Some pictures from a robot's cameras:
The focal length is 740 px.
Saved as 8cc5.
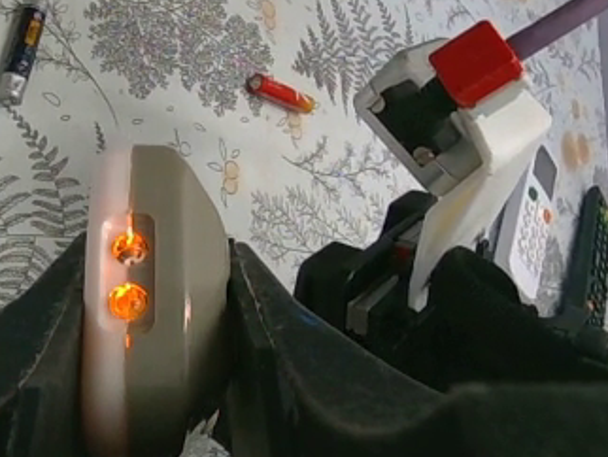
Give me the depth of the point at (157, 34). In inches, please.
~12.7 inches
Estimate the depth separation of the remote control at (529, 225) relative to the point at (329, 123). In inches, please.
~6.2 inches
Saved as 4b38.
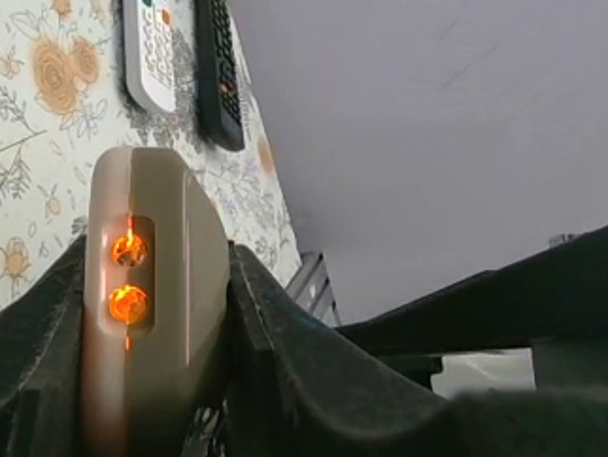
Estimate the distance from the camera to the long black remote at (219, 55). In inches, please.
~24.5 inches
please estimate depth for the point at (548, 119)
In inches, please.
~30.0 inches
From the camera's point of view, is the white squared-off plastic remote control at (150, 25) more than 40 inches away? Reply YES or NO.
NO
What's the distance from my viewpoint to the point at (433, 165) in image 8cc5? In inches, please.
~8.7 inches
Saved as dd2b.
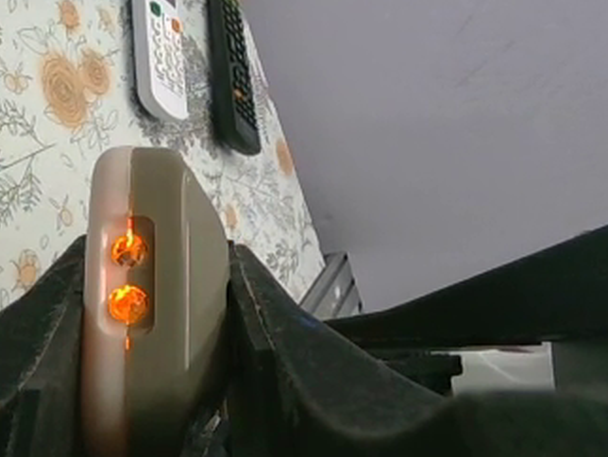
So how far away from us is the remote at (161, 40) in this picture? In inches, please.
~19.6 inches
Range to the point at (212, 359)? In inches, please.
~4.3 inches
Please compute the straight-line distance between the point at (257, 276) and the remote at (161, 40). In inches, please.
~16.1 inches
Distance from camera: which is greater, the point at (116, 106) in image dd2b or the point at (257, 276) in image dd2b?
The point at (116, 106) in image dd2b
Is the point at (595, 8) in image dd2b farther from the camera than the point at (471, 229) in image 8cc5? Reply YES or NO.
YES
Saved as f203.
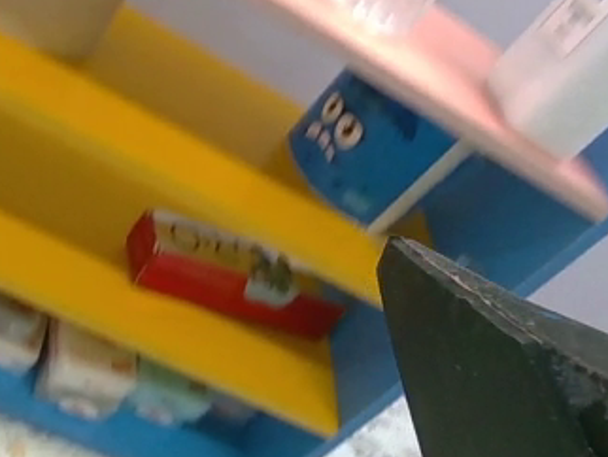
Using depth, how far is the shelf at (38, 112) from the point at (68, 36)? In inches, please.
~2.6 inches
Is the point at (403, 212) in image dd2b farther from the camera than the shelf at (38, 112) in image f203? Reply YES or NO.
YES
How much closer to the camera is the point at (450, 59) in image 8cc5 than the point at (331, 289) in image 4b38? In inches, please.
25.5 inches
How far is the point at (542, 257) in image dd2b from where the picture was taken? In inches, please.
~6.3 inches
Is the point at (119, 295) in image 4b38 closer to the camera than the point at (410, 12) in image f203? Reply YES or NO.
YES
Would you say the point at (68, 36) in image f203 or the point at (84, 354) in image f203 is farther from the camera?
The point at (84, 354) in image f203
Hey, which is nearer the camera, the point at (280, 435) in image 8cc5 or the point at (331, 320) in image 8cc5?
The point at (280, 435) in image 8cc5
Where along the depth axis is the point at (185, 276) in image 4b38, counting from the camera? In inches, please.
~4.1 inches
